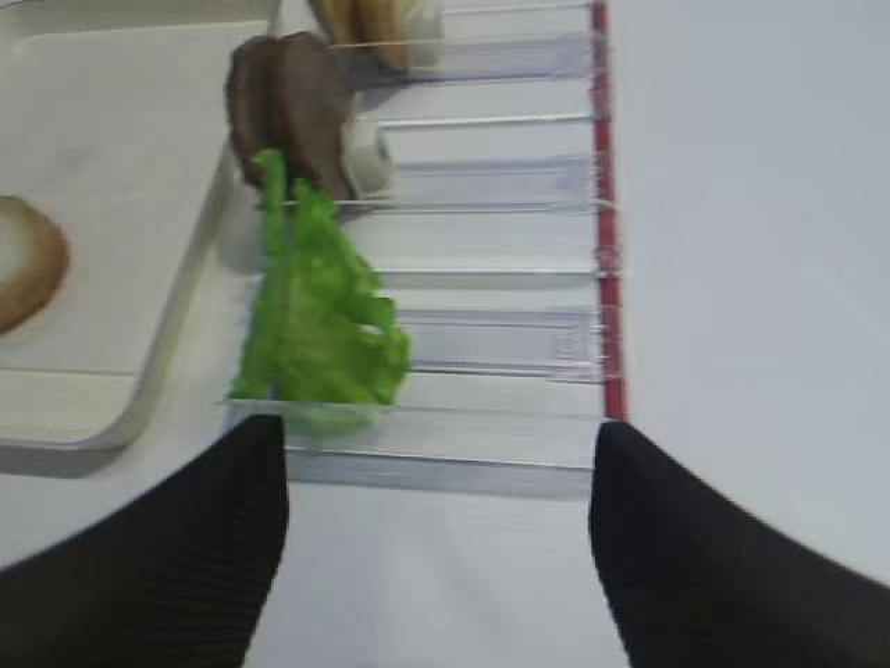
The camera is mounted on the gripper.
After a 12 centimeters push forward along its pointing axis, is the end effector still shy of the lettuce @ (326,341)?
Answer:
yes
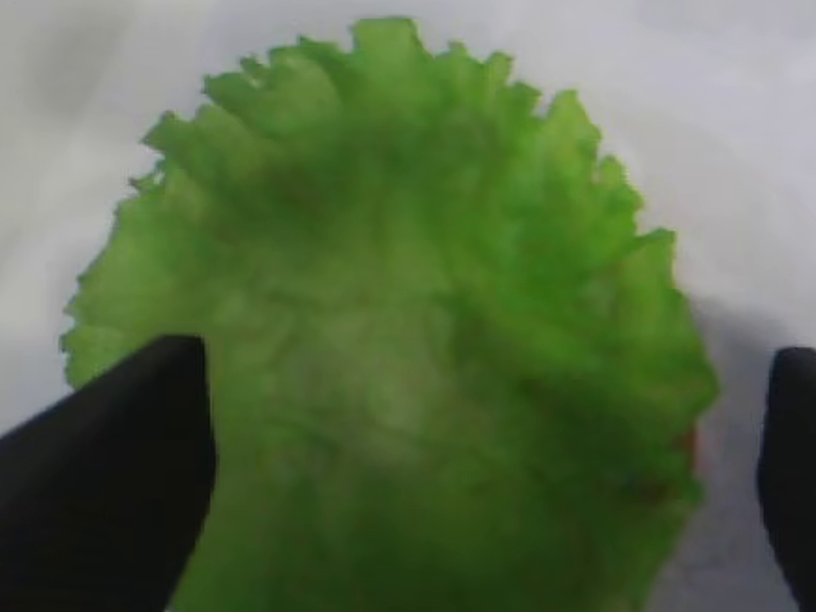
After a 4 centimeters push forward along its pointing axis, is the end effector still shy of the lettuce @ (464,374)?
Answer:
no
